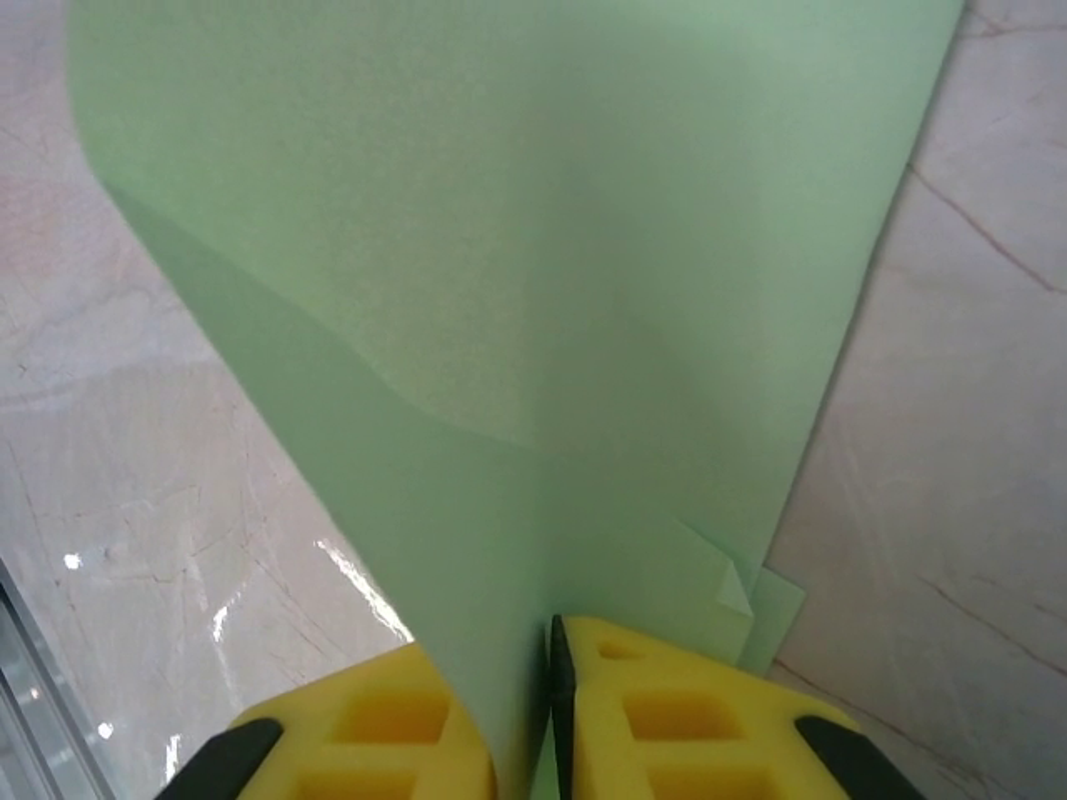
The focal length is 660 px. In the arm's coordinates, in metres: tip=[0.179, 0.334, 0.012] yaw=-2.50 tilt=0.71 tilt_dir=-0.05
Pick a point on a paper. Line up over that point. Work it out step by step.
Paper: pixel (534, 300)
Going straight down, the gripper lands at: (553, 638)
Gap right in the picture ≈ 0.000 m
Gap up in the picture ≈ 0.049 m
Picture right, in the arm's axes = (cos(yaw), sin(yaw)) = (cos(-2.50), sin(-2.50)) = (-0.801, -0.598)
Picture up, in the arm's axes = (-sin(yaw), cos(yaw)) = (0.598, -0.801)
Move = gap right × picture right + gap up × picture up = 0.000 × (-0.801, -0.598) + 0.049 × (0.598, -0.801) = (0.029, -0.039) m
Target = tip + move = (0.179, 0.334) + (0.029, -0.039) = (0.208, 0.295) m
Distance to move = √(0.029² + (-0.039)²) = 0.049 m
Lined up already (within 0.02 m)? 0.049 ≥ 0.02, so no
